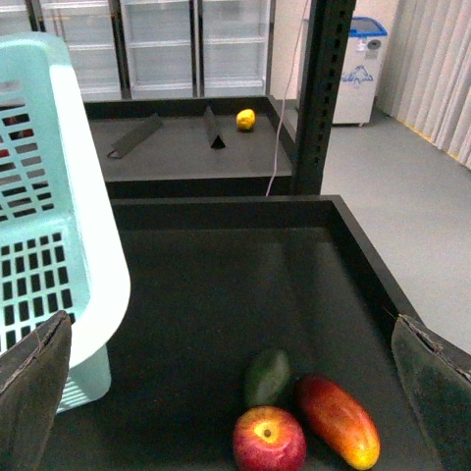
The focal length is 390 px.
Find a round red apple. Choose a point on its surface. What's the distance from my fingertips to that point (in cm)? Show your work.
Where the fingertips would meet: pixel (229, 328), depth ≈ 10.0 cm
Round red apple: pixel (270, 442), depth ≈ 41.3 cm
Forward = object depth − fingertip depth = 41.3 − 10.0 = 31.3 cm
Right of the fingertips ≈ 6.8 cm
Down from the fingertips ≈ 19.3 cm
Total distance = √(forward² + right² + down²) = √(31.3² + 6.8² + 19.3²) = 37.4 cm
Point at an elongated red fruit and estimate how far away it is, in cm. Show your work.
Position in the image: (335, 416)
Edge pixels: (322, 438), (356, 400)
Apparent span = √((356 − 322)² + (438 − 400)²) = 51 px
Real span ≈ 6.0 cm
Depth = focal length × real span / apparent span = 390 × 6.0 / 51 = 45.9 cm
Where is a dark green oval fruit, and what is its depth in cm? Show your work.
Position in the image: (268, 373)
Edge pixels: (244, 378), (289, 378)
Apparent span = 289 − 244 = 45 px
Real span ≈ 5.9 cm
Depth = focal length × real span / apparent span = 390 × 5.9 / 45 = 51.1 cm
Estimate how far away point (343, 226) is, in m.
0.790
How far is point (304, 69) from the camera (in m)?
0.763
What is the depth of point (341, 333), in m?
0.624
